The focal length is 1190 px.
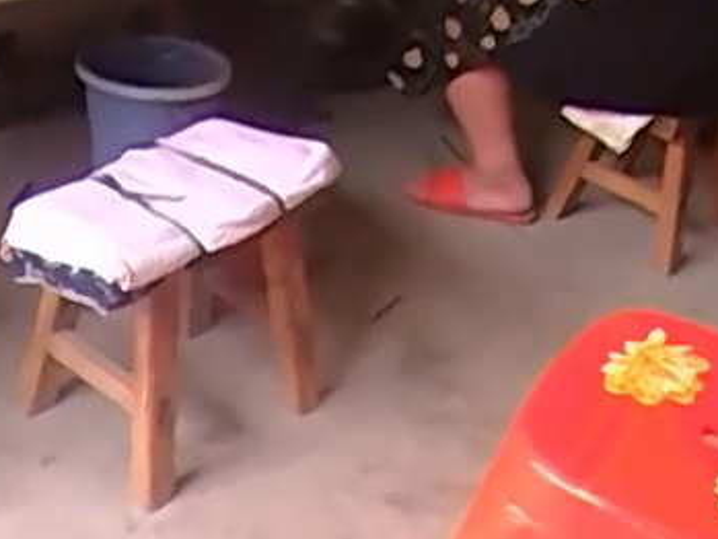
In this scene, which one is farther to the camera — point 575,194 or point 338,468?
point 575,194

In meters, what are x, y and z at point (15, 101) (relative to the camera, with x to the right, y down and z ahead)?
(-0.591, -0.288, 2.031)

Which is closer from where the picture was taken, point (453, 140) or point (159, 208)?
point (159, 208)

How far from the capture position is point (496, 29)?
2.125 metres

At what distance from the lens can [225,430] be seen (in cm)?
173.6

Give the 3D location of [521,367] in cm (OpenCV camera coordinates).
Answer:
(21.1, 12.7, 155.7)

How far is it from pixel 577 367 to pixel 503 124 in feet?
4.010

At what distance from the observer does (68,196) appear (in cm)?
138.6

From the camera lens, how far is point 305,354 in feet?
5.282

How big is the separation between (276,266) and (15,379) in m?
0.410

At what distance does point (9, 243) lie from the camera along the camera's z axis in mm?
1338

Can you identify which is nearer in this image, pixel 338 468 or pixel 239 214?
pixel 239 214

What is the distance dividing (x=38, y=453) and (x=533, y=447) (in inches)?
31.79

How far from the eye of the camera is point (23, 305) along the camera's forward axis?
1.848 metres

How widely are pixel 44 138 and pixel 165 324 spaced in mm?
675

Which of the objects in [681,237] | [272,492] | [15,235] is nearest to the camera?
[15,235]

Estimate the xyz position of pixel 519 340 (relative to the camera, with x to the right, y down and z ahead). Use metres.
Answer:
(0.209, 0.093, 1.563)

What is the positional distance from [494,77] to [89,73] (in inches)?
27.58

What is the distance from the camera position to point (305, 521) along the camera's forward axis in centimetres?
146.7

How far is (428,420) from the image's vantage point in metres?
1.653

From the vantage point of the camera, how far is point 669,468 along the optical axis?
938mm

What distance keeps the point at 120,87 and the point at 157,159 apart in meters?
0.456

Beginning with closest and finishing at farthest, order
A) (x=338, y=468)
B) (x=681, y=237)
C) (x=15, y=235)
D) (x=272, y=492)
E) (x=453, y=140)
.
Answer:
(x=15, y=235) → (x=272, y=492) → (x=338, y=468) → (x=681, y=237) → (x=453, y=140)
